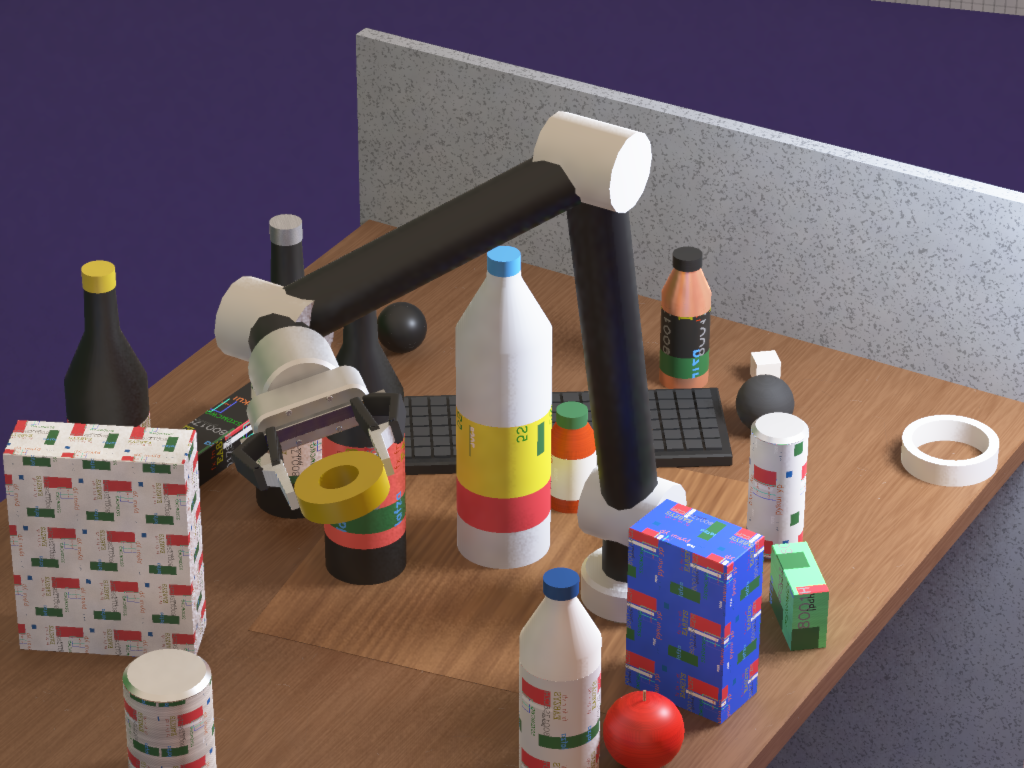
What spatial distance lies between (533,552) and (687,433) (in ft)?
0.84

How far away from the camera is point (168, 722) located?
2.81 metres

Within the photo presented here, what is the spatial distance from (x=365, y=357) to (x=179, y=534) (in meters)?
0.23

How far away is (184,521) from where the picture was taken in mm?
2949

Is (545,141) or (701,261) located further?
(701,261)

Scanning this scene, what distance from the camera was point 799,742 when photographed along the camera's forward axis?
12.373ft

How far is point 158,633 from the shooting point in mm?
3014

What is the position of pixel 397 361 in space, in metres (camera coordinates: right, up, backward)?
(-0.118, 0.023, -3.479)

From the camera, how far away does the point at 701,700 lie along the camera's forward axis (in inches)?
115.95

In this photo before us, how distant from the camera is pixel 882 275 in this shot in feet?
11.25

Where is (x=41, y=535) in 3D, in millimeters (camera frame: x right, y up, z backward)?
(-414, -133, -2972)

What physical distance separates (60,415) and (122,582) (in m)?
1.73

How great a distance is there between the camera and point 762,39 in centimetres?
574.4

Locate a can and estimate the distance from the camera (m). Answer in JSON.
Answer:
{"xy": [777, 479], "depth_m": 3.115}

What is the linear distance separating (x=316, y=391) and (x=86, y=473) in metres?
0.34

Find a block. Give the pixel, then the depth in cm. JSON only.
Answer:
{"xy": [765, 363], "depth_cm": 342.8}

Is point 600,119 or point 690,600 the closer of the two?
point 690,600

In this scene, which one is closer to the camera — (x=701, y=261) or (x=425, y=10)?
(x=701, y=261)

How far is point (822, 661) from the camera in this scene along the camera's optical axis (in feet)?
9.93
